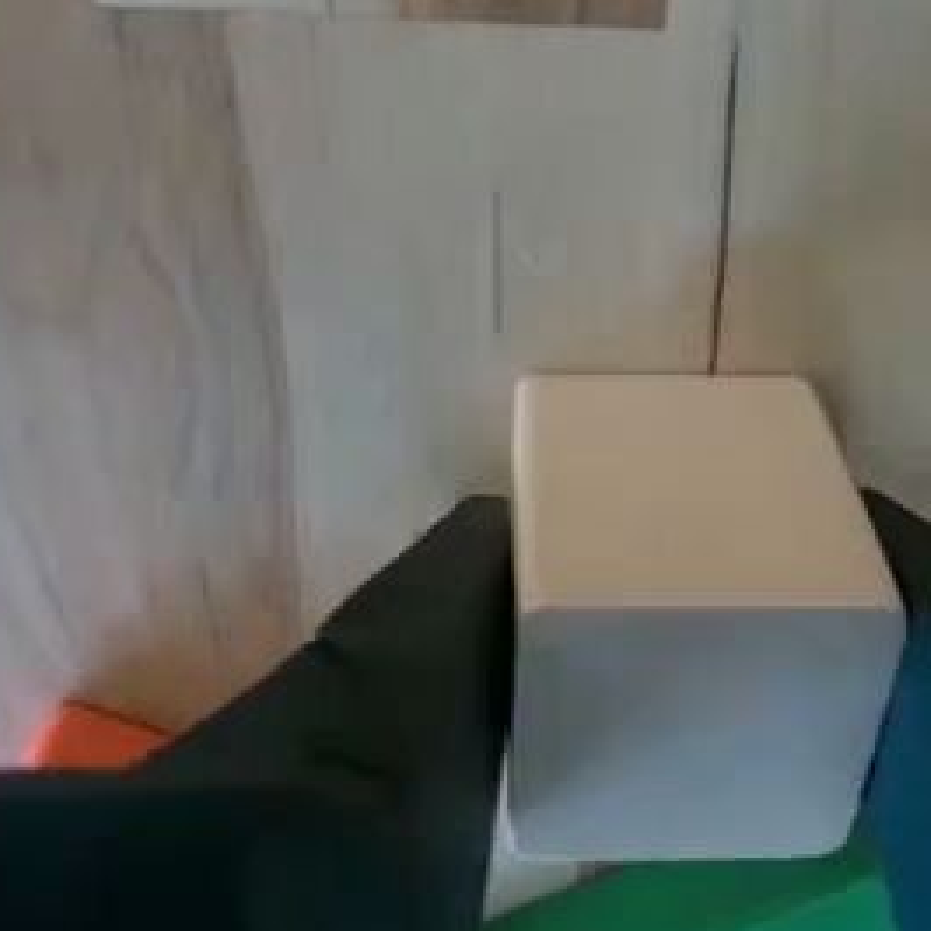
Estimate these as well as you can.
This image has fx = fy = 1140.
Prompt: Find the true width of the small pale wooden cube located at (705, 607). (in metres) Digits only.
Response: 0.029

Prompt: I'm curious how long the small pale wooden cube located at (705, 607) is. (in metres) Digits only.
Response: 0.042

